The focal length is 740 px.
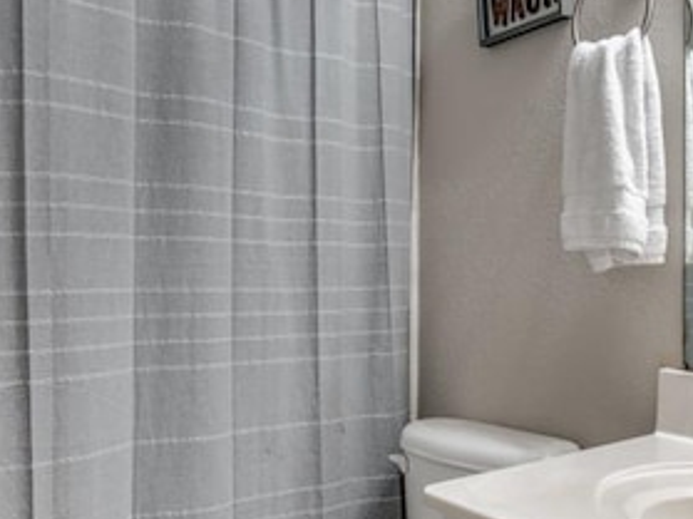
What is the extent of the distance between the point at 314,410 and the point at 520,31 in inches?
35.0

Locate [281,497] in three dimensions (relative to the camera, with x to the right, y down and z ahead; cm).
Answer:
(-13, 50, 156)

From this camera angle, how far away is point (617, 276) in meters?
1.26

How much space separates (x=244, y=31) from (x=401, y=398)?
0.86 m

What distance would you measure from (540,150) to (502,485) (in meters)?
0.74

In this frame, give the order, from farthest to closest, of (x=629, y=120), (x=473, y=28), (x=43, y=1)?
(x=473, y=28) → (x=43, y=1) → (x=629, y=120)

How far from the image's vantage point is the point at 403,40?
1.73 metres

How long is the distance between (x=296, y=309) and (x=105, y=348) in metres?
0.40

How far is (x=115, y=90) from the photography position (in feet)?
4.60

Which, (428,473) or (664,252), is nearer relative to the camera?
(664,252)

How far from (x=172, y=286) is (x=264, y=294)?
19 cm

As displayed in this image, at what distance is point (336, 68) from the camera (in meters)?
1.64

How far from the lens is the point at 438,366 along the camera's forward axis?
1687 mm

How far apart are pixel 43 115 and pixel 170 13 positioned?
323 mm

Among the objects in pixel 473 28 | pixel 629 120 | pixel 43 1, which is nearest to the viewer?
pixel 629 120

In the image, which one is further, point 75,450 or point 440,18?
point 440,18

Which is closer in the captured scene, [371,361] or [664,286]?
[664,286]

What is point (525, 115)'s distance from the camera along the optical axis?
1460mm

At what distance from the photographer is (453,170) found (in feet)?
5.41

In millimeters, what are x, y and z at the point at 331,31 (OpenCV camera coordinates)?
(-20, -486, 1640)

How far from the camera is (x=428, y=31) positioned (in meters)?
1.74

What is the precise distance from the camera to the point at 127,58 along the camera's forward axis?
142cm

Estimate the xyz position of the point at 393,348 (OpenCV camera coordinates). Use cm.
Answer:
(12, 21, 170)
